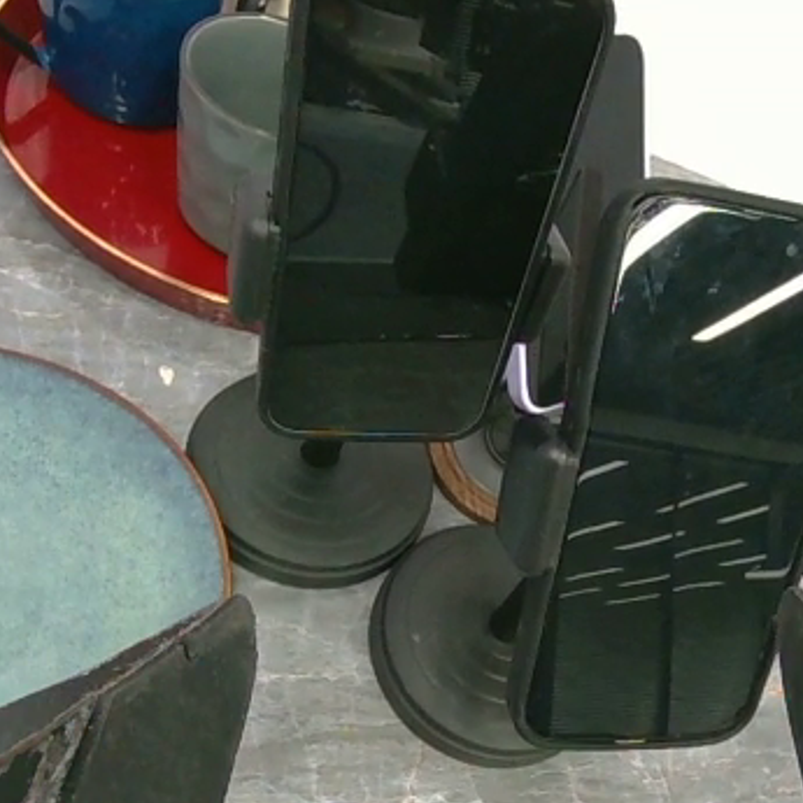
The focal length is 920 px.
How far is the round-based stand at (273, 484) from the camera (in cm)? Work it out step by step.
Real size ≈ 10.4 cm
Endpoints: (190, 452), (416, 539)
Apparent size = √((416 - 190)² + (539 - 452)²) = 242 px
Depth = focal length × real size / apparent size = 920 × 10.4 / 242 = 39.5 cm
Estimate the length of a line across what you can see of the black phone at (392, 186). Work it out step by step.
Real size ≈ 7.4 cm
Endpoints: (276, 175), (556, 202)
Apparent size = √((556 - 276)² + (202 - 175)²) = 281 px
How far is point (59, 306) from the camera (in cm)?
42.1
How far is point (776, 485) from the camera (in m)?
0.234
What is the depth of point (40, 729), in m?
0.090
